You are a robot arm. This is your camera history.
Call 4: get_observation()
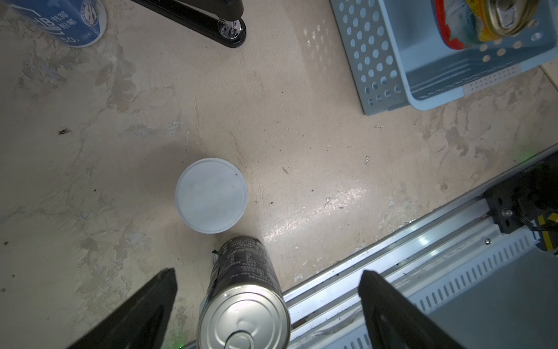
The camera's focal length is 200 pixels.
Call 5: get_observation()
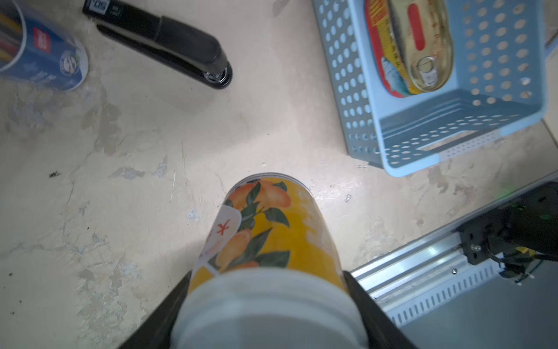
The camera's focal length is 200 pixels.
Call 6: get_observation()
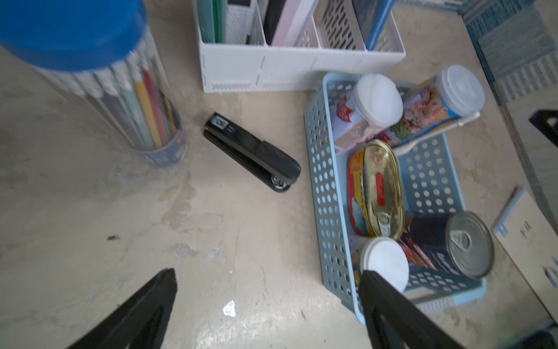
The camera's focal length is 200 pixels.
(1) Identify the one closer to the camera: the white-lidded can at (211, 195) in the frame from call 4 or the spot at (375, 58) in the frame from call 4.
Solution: It looks like the white-lidded can at (211, 195) in the frame from call 4 is nearer.
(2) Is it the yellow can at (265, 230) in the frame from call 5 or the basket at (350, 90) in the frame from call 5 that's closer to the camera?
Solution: The yellow can is closer.
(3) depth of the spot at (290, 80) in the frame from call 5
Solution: It's about 25.8 centimetres away.
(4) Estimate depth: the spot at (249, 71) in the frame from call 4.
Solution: Estimated at 25.4 centimetres.
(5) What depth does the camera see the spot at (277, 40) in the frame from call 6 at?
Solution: 25.6 centimetres, roughly.
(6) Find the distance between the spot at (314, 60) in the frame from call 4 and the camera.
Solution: Around 26.6 centimetres.
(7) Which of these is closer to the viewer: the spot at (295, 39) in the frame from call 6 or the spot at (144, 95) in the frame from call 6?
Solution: The closer one is the spot at (144, 95) in the frame from call 6.
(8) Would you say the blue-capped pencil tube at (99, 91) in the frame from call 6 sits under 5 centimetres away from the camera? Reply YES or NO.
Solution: NO
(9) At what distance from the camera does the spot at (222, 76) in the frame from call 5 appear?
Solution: The spot at (222, 76) in the frame from call 5 sits about 23.8 centimetres away.
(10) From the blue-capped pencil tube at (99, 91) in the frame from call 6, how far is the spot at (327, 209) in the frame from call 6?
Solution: They're about 25.1 centimetres apart.
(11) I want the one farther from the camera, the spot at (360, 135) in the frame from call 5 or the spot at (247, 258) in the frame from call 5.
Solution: It's the spot at (360, 135) in the frame from call 5.
